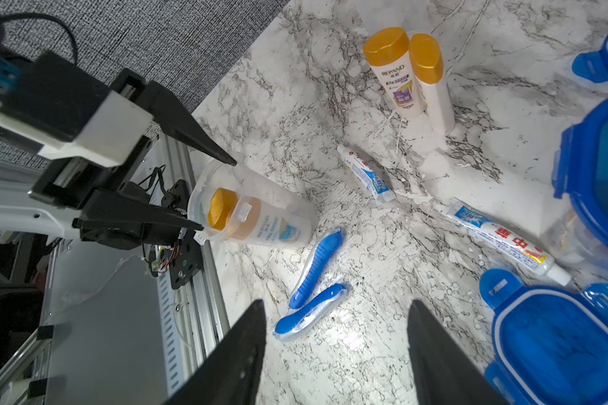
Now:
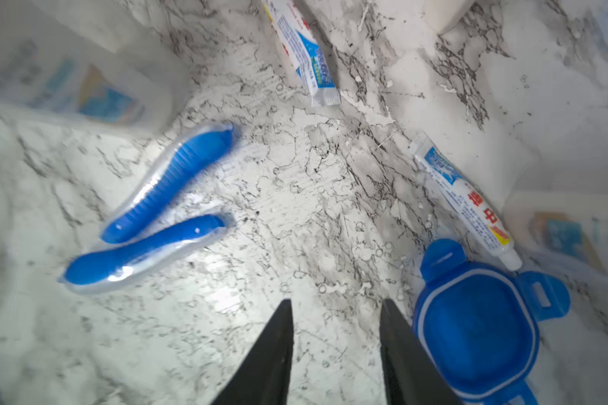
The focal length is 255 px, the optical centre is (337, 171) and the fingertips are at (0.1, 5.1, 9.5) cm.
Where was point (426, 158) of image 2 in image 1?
[456, 215]
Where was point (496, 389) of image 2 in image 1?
out of view
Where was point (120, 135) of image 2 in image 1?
[291, 248]
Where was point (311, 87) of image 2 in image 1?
[374, 194]
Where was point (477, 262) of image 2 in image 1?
[534, 285]
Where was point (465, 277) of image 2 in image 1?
[524, 299]
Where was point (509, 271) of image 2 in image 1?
[566, 287]
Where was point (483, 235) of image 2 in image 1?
[522, 259]
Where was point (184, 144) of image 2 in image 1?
[319, 245]
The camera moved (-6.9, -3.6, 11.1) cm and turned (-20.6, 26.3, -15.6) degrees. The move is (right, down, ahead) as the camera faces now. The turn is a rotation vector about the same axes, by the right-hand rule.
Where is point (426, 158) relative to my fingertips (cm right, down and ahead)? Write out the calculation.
Same point in image 1: (456, 215)
Lens distortion: small
Without the rotation = (456, 215) rotated by (20.6, -26.3, 15.6) degrees = (329, 134)
Disparity in x = 329 - 426 = -97 px
Pixels from centre = 329 - 337 = -8 px
Depth = (focal length * move right - pixels from centre * move ahead) / disparity = (255 * (-6.9) - (-8) * 11.1) / (-97) = (-1759.5 - (-88.8)) / (-97) = -1670.7 / (-97) = 17.2 cm
Right of the camera = (x - centre x) * depth / focal length = (426 - 337) * 17.2 / 255 = 6.0 cm
Down from the camera = (y - centre y) * depth / focal length = (158 - 171) * 17.2 / 255 = -0.9 cm
From the fingertips = (right, down, depth) - fingertips = (6.0, -0.9, 17.2) - (0.1, 5.1, 9.5) = (5.9, -6.0, 7.7) cm
Between the fingers? no
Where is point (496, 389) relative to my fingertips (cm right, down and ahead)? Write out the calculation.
Same point in image 1: out of view, so can't triangulate
Estimated depth ≈ 17.5 cm
Right of the camera ≈ 10.9 cm
Down from the camera ≈ 14.0 cm
From the fingertips = (right, down, depth) - fingertips = (10.9, 14.0, 17.5) - (0.1, 5.1, 9.5) = (10.8, 8.9, 8.0) cm
Between the fingers? no
